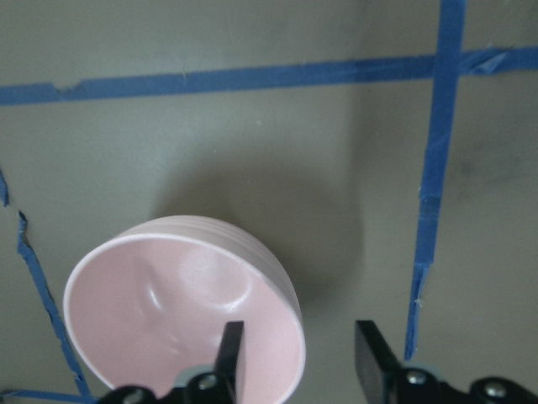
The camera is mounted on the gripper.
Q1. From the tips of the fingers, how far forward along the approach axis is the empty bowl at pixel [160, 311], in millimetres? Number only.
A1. 81

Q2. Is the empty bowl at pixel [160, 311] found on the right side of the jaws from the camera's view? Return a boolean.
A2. False

